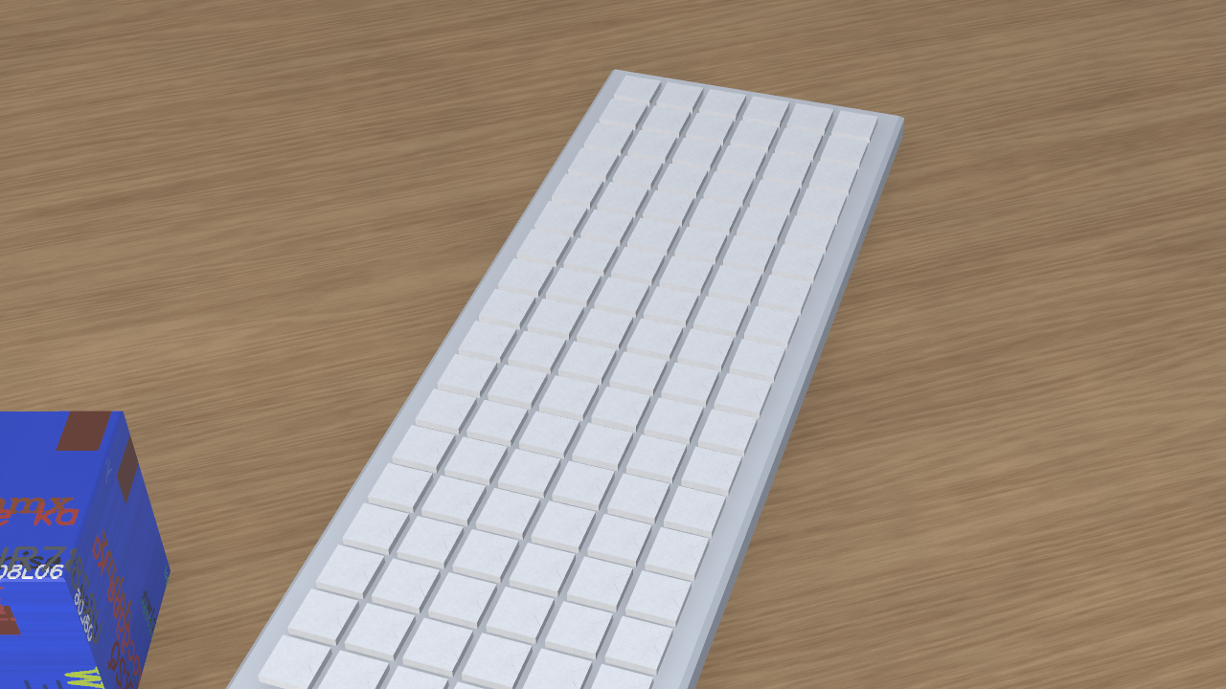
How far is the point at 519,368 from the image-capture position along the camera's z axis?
602 mm

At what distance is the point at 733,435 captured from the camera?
574 mm

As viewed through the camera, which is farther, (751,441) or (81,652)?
(751,441)

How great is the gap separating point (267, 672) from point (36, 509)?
82 mm

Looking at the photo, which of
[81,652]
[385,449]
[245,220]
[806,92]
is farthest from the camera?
[806,92]

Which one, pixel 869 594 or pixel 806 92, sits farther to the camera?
pixel 806 92

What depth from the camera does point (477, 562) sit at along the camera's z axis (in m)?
0.535

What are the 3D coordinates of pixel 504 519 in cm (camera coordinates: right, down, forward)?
(-3.5, 5.6, 54.9)

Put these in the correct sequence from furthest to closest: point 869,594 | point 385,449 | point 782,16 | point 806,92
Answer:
point 782,16
point 806,92
point 385,449
point 869,594

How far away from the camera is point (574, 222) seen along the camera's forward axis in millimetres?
665

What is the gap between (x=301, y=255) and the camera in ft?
2.236

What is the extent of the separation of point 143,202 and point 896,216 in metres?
0.310

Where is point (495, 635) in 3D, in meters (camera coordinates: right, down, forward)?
(-0.035, 0.088, 0.517)

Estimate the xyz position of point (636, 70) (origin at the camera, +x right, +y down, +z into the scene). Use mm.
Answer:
(11, -124, 777)

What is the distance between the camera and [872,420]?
1.977ft

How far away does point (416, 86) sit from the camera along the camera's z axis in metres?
0.771

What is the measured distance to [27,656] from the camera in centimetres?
48.2

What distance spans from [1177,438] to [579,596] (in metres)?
0.221

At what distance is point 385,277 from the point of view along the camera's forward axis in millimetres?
669

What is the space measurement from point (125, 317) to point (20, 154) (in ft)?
0.427

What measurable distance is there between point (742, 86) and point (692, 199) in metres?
0.111

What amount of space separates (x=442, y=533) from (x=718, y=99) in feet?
0.868

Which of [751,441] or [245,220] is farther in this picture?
[245,220]
